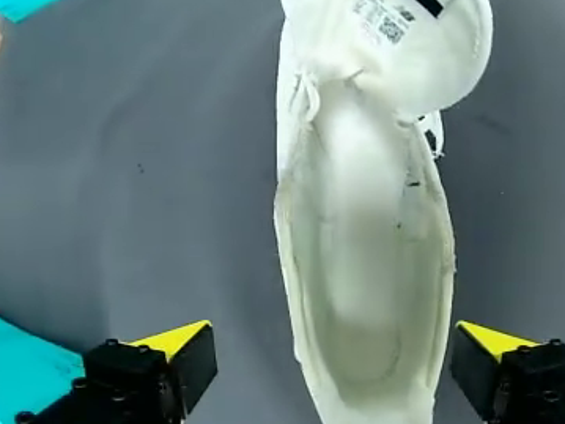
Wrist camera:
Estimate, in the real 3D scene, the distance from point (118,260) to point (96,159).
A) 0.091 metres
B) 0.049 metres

A

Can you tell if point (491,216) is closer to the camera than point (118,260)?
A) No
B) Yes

B

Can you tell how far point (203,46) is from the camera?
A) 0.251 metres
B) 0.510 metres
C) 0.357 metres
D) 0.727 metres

A

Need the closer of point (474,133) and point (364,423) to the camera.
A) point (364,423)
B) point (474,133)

A

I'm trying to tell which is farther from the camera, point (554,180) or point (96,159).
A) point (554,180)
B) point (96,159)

B

